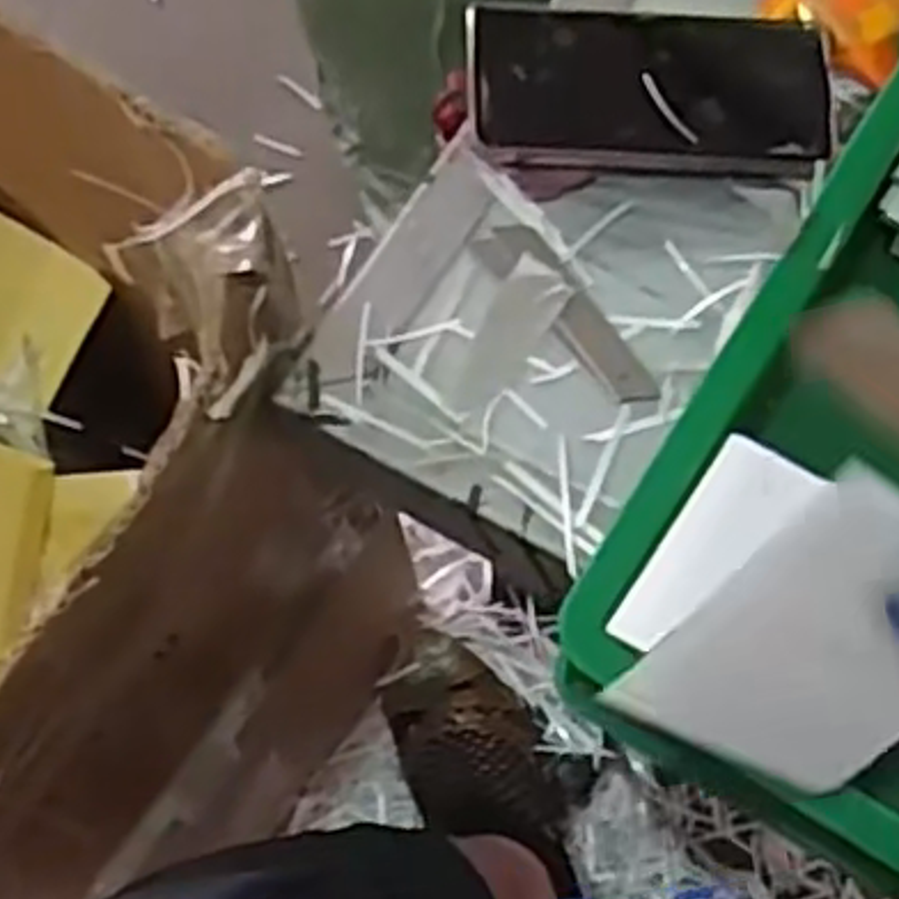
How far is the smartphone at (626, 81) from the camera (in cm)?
58.1
